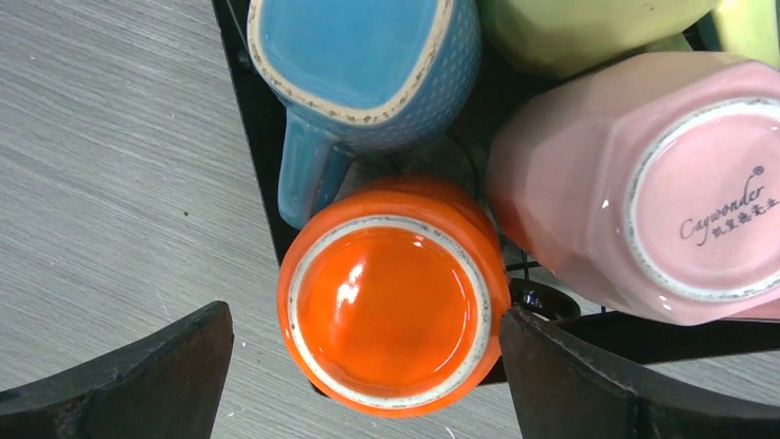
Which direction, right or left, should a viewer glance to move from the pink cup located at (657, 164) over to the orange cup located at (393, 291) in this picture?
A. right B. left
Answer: B
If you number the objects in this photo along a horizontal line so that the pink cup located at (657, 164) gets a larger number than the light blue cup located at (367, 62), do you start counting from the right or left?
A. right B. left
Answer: B
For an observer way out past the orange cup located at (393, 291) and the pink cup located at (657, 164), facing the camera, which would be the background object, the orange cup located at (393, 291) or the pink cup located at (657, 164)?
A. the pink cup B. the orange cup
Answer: A
